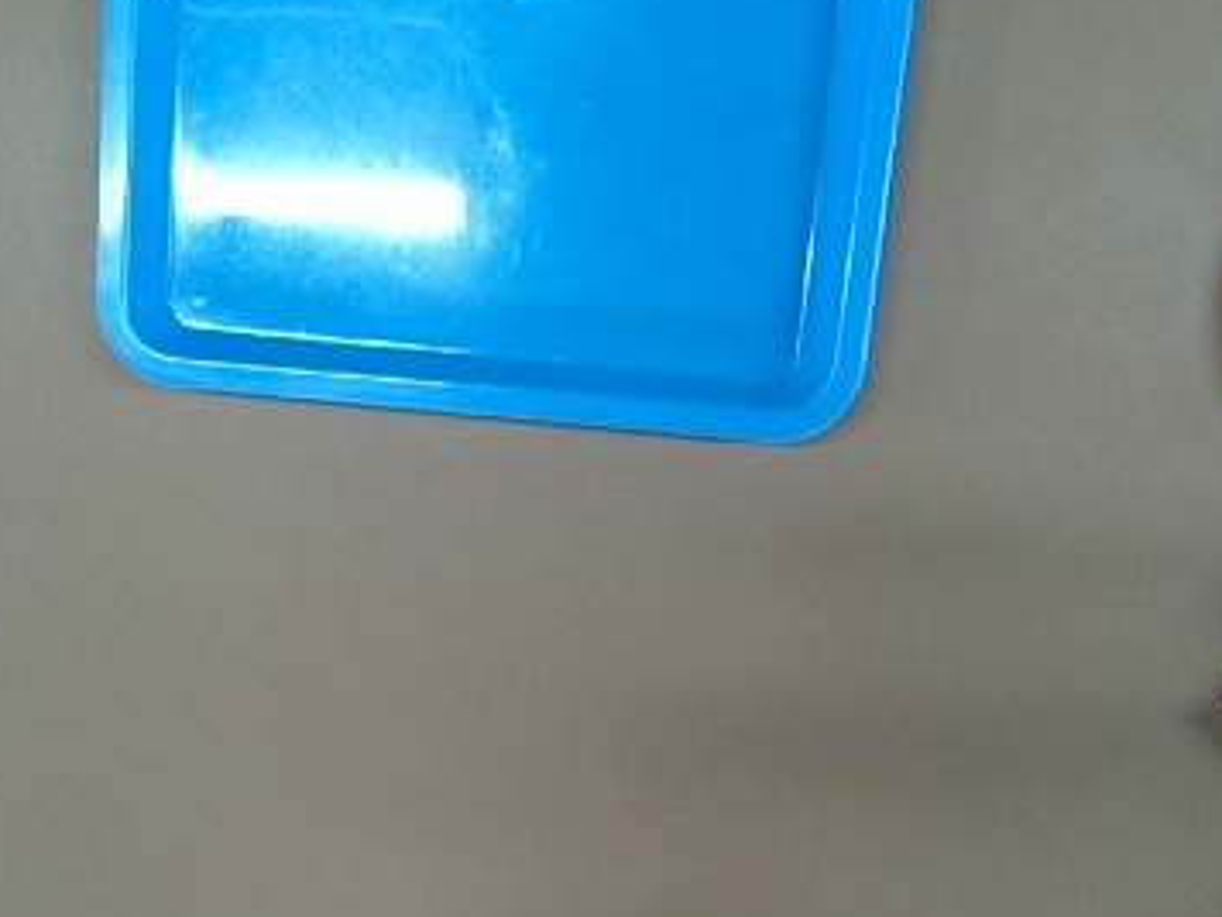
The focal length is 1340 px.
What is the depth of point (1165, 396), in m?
0.604
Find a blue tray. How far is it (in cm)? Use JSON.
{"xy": [502, 63], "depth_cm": 57.8}
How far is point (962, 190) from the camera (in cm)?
58.7
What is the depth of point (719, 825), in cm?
64.5
